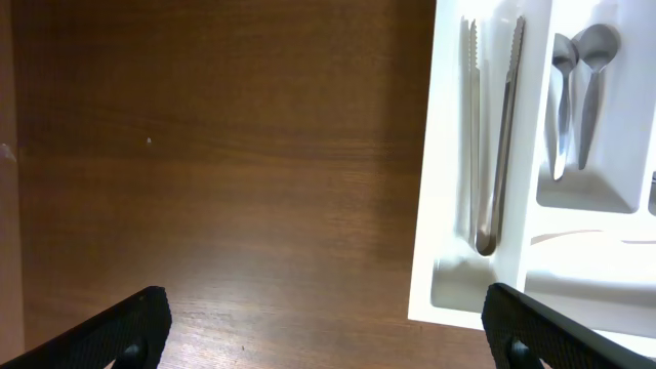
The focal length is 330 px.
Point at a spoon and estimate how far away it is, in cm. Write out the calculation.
Location: (566, 54)
Edge pixels: (552, 176), (567, 38)
Span in pixels = sqrt((567 - 552)^2 + (176 - 38)^2) = 139 px
Real span: about 12.9 cm
Distance from the camera = focal length * real span / span in pixels = 330 * 12.9 / 139 = 30.6 cm
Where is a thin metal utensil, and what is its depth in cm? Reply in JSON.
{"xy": [488, 237], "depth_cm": 33.4}
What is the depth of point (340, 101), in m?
0.359
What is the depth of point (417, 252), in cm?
30.2
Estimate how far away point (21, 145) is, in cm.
45.5
